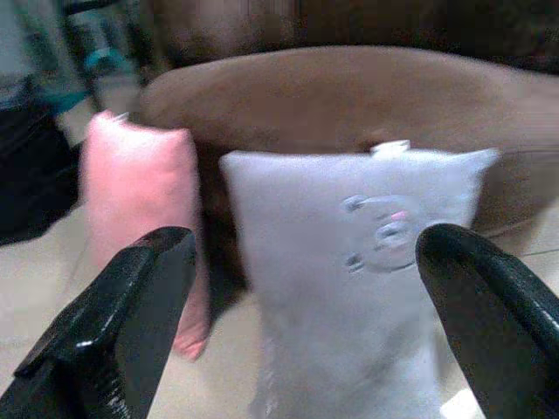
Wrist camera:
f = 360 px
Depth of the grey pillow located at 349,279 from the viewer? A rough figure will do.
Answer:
About 36 centimeters.
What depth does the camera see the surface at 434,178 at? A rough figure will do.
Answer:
About 36 centimeters.
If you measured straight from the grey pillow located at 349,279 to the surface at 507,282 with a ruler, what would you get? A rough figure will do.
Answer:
About 30 centimeters.
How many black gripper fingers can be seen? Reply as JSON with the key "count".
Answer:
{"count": 2}
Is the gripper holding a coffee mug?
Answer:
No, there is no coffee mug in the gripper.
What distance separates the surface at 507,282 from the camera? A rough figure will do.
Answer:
About 7 centimeters.
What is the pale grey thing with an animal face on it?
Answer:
A pillow or cushion
